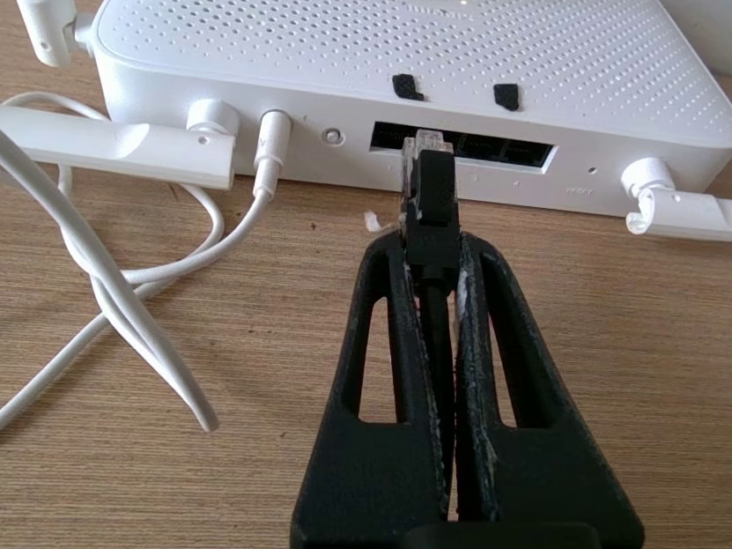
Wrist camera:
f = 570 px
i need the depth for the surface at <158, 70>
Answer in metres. Approximately 0.15 metres.
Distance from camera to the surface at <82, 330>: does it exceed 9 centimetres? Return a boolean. True
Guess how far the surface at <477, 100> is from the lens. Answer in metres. Approximately 0.16 metres.
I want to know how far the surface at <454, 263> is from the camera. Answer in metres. Approximately 0.11 metres.
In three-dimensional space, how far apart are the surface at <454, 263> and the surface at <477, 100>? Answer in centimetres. Approximately 7 centimetres.
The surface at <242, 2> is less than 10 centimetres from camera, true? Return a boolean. False
